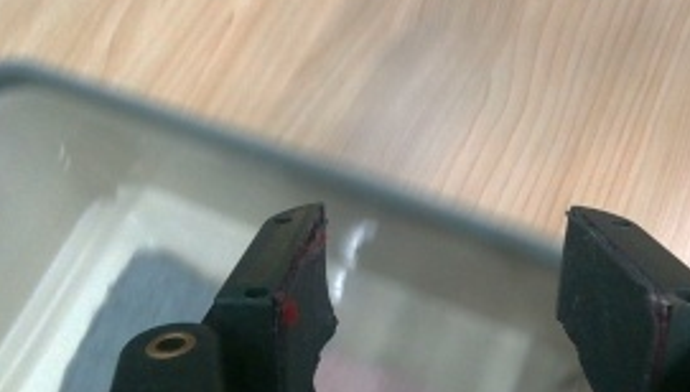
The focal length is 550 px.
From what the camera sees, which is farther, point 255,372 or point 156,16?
point 156,16

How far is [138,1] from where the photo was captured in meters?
0.35

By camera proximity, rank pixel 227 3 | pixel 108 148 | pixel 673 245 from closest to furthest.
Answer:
1. pixel 673 245
2. pixel 108 148
3. pixel 227 3

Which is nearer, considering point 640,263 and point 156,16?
point 640,263

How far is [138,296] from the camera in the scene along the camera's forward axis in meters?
0.26

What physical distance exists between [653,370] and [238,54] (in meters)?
0.28

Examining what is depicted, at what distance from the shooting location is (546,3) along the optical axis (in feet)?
0.92

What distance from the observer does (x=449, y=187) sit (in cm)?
25.2

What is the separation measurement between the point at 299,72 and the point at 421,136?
78 mm

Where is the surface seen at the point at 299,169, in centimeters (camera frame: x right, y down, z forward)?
(-1.4, -0.8, 17.4)

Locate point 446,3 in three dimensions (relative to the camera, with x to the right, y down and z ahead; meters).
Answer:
(0.054, -0.102, 0.296)

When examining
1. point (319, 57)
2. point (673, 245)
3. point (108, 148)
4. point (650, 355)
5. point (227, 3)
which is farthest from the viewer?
point (227, 3)

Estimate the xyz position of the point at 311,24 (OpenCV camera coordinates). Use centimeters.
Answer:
(-1.7, -9.4, 31.2)

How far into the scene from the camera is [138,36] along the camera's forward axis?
339mm

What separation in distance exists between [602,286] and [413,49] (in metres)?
0.22

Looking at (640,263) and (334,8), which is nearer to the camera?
(640,263)

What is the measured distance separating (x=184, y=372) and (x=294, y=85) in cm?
24.4

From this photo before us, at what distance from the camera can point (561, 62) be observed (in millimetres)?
265

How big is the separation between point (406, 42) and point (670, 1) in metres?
0.13

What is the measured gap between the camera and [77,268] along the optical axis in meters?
0.28

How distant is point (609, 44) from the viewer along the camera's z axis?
0.26 meters

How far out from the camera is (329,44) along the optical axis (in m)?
0.30

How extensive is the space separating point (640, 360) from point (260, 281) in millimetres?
55
